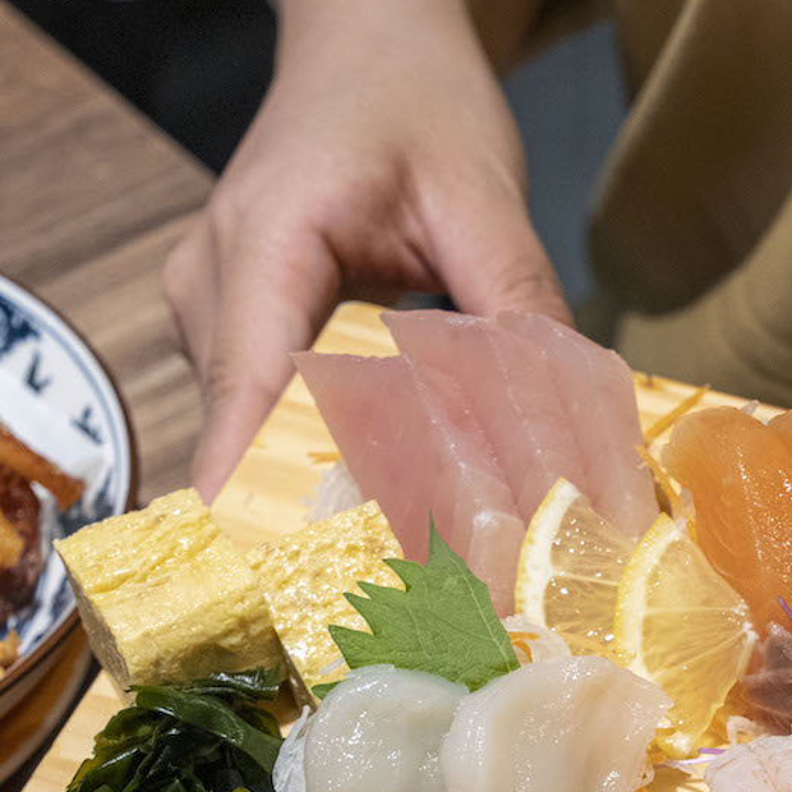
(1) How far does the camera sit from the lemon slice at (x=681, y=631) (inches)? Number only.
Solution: 24.1
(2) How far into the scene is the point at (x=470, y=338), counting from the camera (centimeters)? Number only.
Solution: 65.7
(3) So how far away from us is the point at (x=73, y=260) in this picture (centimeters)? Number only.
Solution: 80.2
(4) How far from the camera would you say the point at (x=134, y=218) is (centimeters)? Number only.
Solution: 81.0
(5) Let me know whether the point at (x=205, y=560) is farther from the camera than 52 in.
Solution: no
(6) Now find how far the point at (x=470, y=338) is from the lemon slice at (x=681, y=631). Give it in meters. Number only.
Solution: 0.102
